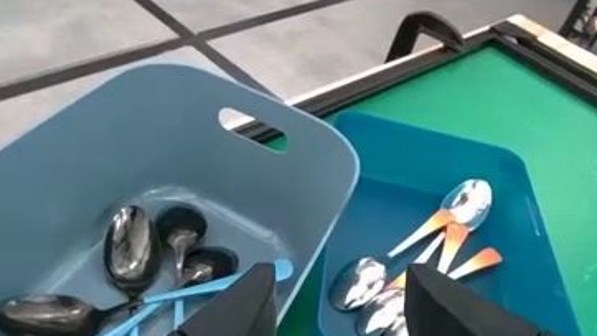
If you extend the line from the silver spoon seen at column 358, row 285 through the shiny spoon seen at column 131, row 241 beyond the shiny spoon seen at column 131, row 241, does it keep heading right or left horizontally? left
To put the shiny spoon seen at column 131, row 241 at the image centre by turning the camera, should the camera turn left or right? left
